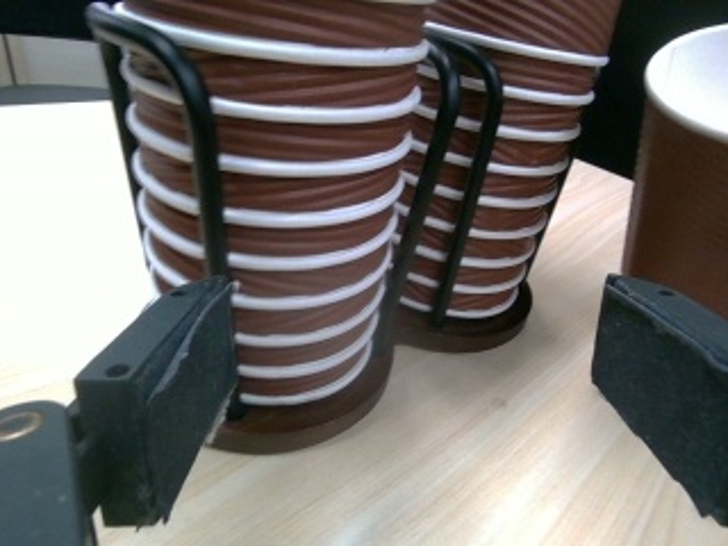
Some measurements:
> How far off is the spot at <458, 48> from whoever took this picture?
6.7 inches
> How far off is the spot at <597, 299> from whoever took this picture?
11.6 inches
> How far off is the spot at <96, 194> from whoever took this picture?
12.1 inches
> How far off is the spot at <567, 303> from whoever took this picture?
11.2 inches
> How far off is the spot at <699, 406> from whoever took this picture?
2.9 inches
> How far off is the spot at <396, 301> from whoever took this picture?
7.6 inches
